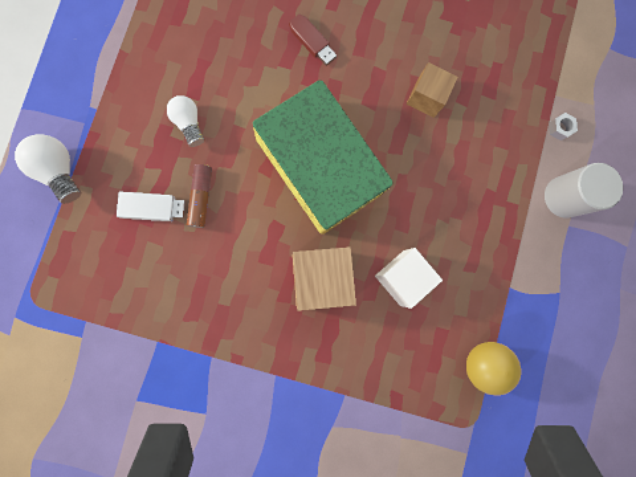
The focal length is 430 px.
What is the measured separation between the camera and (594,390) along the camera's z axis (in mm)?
363

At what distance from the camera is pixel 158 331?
343 millimetres

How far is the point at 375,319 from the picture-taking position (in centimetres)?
35.6

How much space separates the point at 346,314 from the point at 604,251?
23.6cm

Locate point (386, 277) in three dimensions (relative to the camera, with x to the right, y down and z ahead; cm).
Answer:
(5.2, 3.0, 32.7)

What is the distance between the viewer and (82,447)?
331 millimetres

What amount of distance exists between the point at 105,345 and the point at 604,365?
1.363ft

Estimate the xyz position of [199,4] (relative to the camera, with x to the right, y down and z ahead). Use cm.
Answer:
(-10.3, -20.3, 37.3)

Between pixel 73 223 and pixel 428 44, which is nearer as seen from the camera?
pixel 73 223

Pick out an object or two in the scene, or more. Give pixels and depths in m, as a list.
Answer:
- bulb (186, 118): 0.341 m
- ball (493, 369): 0.320 m
- battery (199, 196): 0.342 m
- plug (149, 207): 0.342 m
- cube (323, 278): 0.314 m
- sponge (321, 157): 0.328 m

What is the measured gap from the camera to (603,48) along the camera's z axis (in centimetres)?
39.7

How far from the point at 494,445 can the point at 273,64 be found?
0.37 m

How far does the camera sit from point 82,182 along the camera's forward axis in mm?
351

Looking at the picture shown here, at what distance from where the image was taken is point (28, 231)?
34.4 centimetres

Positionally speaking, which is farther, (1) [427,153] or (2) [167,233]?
(1) [427,153]

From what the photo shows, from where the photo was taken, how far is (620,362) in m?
0.37

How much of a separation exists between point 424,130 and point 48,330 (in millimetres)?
350
